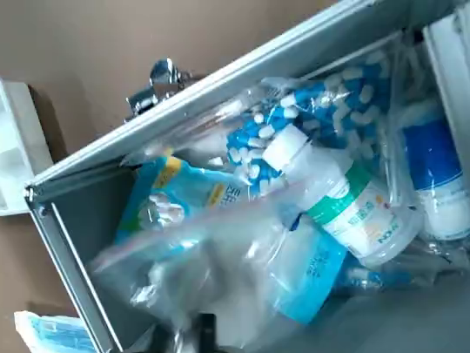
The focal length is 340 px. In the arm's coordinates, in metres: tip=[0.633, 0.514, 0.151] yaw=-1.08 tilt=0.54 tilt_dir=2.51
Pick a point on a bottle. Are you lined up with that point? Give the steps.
Bottle: pixel (345, 200)
Spot straight below the gripper: (212, 301)
Error right in the image ≈ 0.052 m
Error up in the image ≈ 0.044 m
Image right, in the arm's axes = (cos(yaw), sin(yaw)) = (cos(-1.08), sin(-1.08)) = (0.471, -0.882)
Image up, in the arm's axes = (-sin(yaw), cos(yaw)) = (0.882, 0.471)
Move = error right * image right + error up * image up = 0.052 * (0.471, -0.882) + 0.044 * (0.882, 0.471) = (0.063, -0.025) m
Target = tip + move = (0.633, 0.514) + (0.063, -0.025) = (0.696, 0.489) m
Length of the move = sqrt(0.063^2 + (-0.025)^2) = 0.068 m
Lined up (within 0.02 m)? 0.068 >= 0.02, so no
